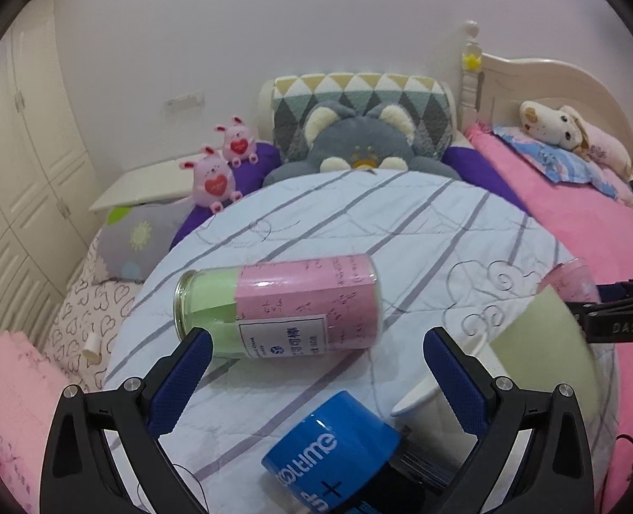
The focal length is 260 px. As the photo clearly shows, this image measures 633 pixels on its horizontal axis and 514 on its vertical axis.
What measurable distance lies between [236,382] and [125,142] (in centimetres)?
162.7

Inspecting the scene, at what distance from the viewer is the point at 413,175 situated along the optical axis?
0.35 metres

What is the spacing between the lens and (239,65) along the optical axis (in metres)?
0.83

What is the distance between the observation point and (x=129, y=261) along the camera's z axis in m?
0.80

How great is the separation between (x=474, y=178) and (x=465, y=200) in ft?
1.44

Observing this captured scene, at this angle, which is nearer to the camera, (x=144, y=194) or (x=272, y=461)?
(x=272, y=461)

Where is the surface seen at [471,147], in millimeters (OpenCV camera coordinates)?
(565, -397, 754)

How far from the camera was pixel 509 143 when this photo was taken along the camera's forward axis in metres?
0.73

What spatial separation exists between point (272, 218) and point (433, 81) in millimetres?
921

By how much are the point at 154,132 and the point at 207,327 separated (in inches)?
55.79

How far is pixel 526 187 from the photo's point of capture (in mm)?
570

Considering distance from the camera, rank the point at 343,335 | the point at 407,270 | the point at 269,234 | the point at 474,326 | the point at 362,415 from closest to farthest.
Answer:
the point at 362,415
the point at 343,335
the point at 474,326
the point at 407,270
the point at 269,234

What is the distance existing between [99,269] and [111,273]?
0.09 metres

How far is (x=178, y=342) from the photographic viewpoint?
0.626ft

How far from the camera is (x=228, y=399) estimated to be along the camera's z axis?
15.7cm

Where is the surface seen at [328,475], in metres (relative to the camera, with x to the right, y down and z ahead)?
(0.005, 0.093, 0.080)

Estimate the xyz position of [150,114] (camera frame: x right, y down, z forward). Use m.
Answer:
(-0.873, -0.750, 0.988)

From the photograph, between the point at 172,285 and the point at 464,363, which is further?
the point at 172,285

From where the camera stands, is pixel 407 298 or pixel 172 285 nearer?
pixel 407 298

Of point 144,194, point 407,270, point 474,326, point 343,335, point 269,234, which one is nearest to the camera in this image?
point 343,335

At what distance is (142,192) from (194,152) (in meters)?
0.35

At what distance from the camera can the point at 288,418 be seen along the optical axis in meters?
0.15

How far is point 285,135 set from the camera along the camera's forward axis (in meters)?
0.84
